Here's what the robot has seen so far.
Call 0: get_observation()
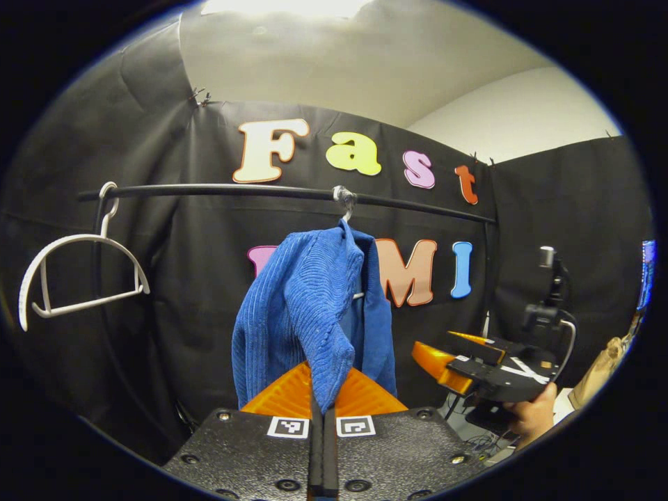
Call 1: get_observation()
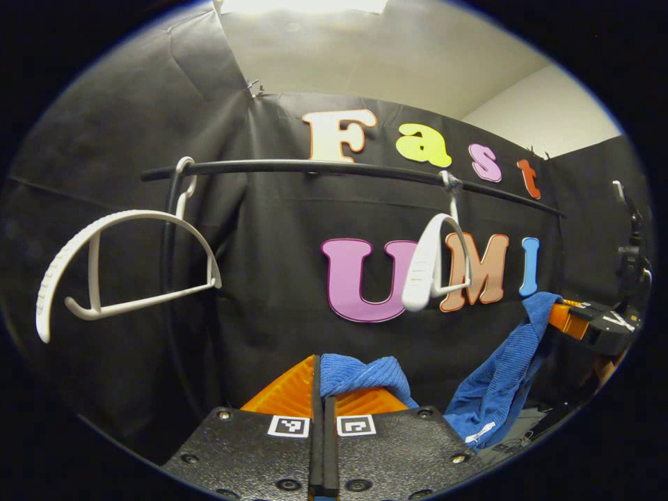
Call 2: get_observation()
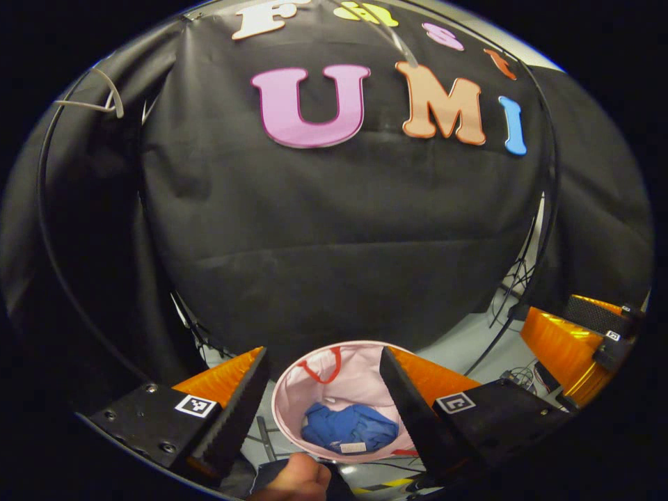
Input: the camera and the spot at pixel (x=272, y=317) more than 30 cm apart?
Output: Yes
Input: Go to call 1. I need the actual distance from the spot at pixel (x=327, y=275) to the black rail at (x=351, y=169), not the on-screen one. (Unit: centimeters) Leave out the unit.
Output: 45.4
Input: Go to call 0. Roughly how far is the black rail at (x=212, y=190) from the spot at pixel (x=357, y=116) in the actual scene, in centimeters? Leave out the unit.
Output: 86.5
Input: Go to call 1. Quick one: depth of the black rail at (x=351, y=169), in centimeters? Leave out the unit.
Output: 24.9
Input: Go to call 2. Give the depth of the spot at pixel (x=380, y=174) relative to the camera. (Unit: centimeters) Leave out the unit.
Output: 53.3
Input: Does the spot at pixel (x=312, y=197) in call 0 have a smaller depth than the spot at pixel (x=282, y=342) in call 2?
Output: Yes
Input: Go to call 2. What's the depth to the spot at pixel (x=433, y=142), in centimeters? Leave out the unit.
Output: 49.7
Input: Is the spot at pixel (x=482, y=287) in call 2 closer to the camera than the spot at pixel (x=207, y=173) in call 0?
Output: No
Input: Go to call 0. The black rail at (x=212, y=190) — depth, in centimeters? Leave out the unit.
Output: 25.3
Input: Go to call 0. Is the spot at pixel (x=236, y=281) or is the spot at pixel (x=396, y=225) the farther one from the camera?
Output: spot at pixel (x=396, y=225)
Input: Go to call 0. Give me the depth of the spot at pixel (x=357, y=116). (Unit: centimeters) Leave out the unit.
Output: 82.5
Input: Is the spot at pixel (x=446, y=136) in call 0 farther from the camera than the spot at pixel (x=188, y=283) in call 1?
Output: Yes
